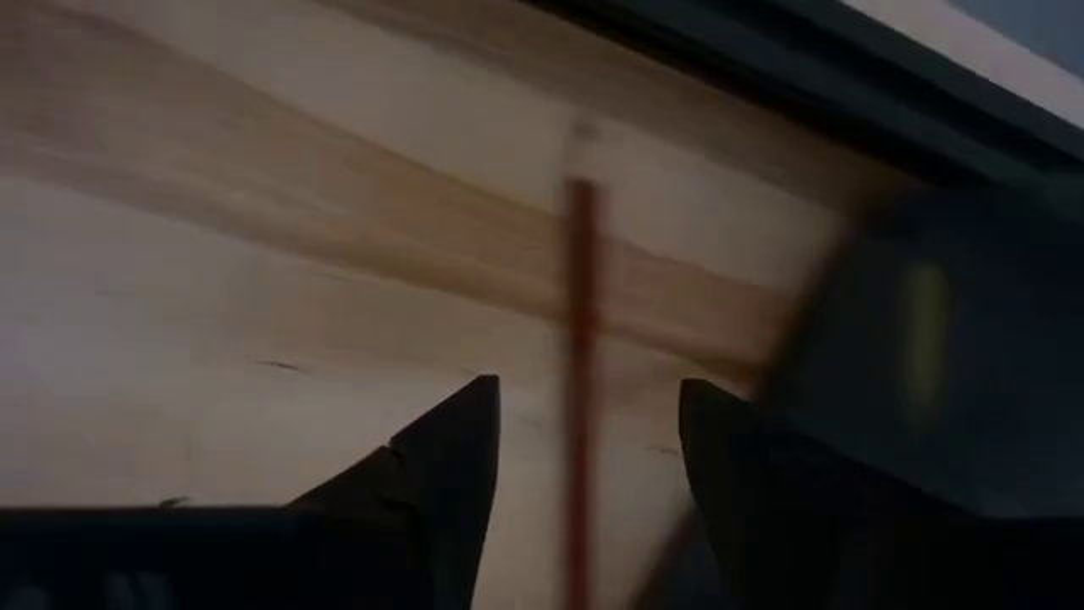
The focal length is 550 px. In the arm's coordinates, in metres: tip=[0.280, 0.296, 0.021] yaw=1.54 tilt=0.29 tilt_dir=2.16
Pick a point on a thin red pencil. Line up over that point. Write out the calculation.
Thin red pencil: at (585, 373)
Where the gripper would land: (556, 363)
Gap right in the image ≈ 0.008 m
Gap up in the image ≈ -0.004 m
Image right, in the arm's axes = (cos(yaw), sin(yaw)) = (cos(1.54), sin(1.54)) = (0.031, 1.000)
Image up, in the arm's axes = (-sin(yaw), cos(yaw)) = (-1.000, 0.031)
Move = gap right · image right + gap up · image up = 0.008 · (0.031, 1.000) + (-0.004) · (-1.000, 0.031) = (0.004, 0.008) m
Target = tip + move = (0.280, 0.296) + (0.004, 0.008) = (0.284, 0.304) m
Distance to move = √(0.004² + 0.008²) = 0.009 m
Lined up before moving (within 0.02 m)? 0.009 < 0.02, so yes
